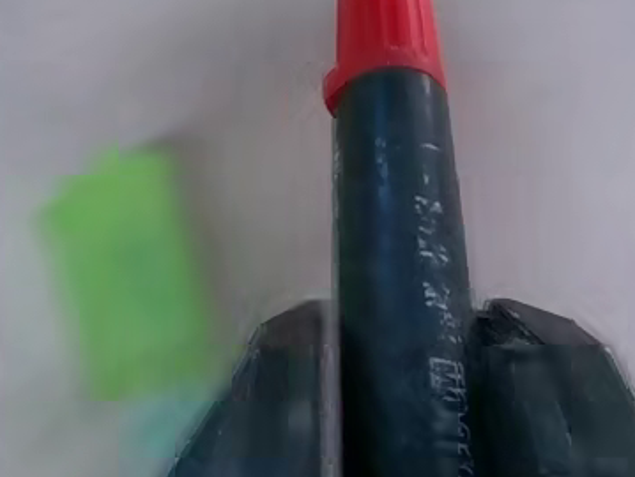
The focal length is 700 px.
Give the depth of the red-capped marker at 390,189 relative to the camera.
9.4 cm
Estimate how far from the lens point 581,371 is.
6.9 cm
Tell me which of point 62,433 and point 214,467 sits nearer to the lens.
point 214,467
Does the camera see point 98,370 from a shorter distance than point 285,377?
no
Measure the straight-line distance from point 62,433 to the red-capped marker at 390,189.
6.2 cm
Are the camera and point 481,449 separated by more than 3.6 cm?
yes
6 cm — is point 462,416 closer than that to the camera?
no
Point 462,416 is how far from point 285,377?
2.0 cm
